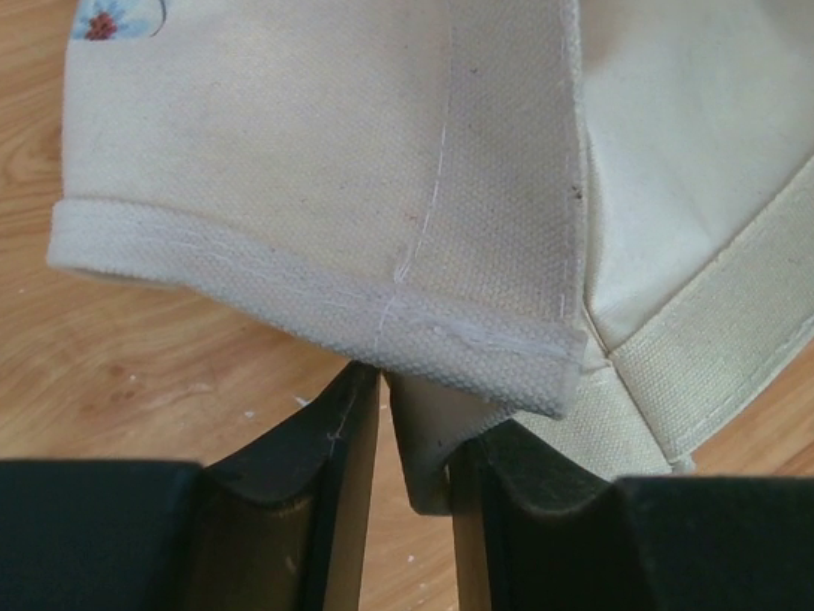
The distance between the lens and the canvas bag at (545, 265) is 3.1 inches.
In this image, the canvas bag sits on the gripper's right.
